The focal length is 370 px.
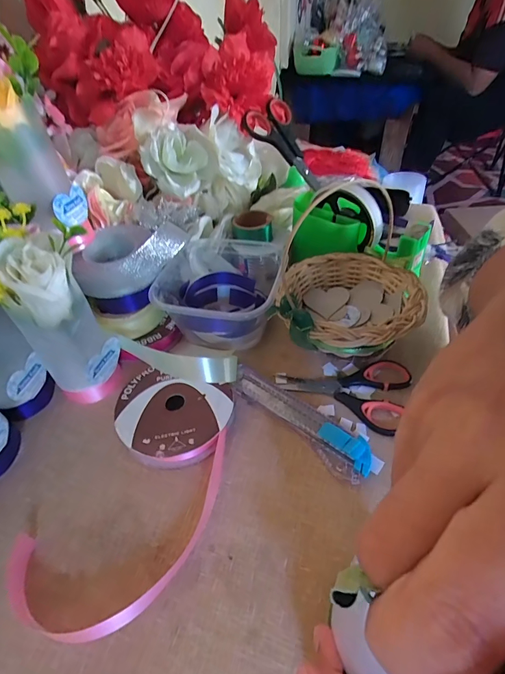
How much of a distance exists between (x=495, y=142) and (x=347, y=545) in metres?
2.30

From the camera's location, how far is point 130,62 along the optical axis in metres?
0.37

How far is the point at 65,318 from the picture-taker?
0.883 feet

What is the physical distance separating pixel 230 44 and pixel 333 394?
0.39 meters

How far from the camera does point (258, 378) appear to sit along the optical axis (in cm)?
32.5

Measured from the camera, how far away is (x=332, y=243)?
0.41 m

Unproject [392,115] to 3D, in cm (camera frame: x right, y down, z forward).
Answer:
(59.0, -93.6, 154.7)

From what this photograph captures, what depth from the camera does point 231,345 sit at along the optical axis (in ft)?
1.16

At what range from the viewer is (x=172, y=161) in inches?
15.41

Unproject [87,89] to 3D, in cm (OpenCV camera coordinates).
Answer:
(-16.9, -25.4, 37.7)

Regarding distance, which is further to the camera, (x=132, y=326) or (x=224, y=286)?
(x=224, y=286)

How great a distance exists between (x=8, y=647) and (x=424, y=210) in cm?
62.9

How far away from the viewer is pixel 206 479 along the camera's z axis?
27.1 cm

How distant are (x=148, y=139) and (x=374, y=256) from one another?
26.1 cm

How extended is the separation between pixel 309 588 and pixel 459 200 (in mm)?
1999

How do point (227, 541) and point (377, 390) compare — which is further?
point (377, 390)

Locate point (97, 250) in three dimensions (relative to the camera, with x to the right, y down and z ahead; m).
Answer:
(-0.150, -0.083, 0.356)

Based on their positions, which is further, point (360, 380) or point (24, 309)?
point (360, 380)

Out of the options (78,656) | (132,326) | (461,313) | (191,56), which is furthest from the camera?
(191,56)

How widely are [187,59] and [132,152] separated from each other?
112 mm

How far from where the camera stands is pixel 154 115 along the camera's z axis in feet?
1.20

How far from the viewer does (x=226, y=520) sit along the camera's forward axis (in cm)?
25.0

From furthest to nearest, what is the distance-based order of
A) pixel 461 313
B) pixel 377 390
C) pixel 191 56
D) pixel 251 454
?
pixel 191 56 > pixel 377 390 > pixel 251 454 > pixel 461 313
